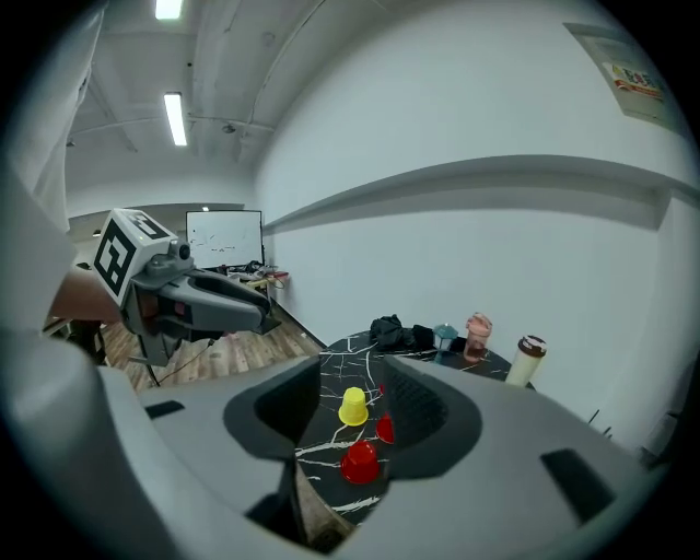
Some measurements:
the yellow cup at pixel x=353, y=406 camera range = 0.32 m.
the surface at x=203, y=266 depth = 2.07 m.
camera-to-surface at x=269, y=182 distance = 2.25 m.
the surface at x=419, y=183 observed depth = 0.76 m.
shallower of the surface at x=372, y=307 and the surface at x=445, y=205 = The surface at x=445, y=205.
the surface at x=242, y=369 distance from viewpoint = 1.30 m.
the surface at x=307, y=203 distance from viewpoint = 1.36 m.
